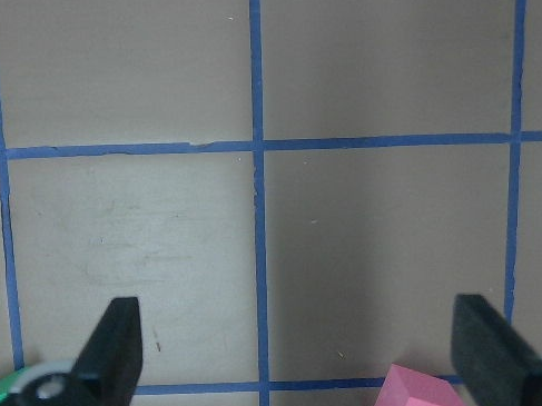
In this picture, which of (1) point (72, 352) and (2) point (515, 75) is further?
(1) point (72, 352)

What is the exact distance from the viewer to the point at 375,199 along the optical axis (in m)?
0.492

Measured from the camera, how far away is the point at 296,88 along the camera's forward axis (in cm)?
47.2

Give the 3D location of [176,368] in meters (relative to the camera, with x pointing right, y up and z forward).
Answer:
(-0.093, -0.162, 0.515)

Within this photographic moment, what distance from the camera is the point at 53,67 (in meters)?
0.461

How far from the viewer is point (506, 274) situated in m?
0.509

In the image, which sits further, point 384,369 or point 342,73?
point 384,369

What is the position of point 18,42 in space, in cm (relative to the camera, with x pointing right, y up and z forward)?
(-22.7, 14.4, 45.6)

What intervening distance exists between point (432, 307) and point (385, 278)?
0.180ft

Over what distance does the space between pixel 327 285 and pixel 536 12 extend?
314 millimetres

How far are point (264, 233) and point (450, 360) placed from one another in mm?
224

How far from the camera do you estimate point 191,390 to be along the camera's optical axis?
0.520m

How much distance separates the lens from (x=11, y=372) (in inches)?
20.09

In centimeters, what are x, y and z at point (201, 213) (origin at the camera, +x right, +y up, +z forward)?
(-6.5, -0.9, 48.9)

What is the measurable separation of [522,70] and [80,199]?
425mm

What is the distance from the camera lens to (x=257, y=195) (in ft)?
1.601

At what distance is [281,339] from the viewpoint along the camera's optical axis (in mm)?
513

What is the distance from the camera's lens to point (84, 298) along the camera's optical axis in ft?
1.640

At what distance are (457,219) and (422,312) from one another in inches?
3.78

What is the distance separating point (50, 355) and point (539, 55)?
54.1cm

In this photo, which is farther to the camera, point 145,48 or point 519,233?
point 519,233
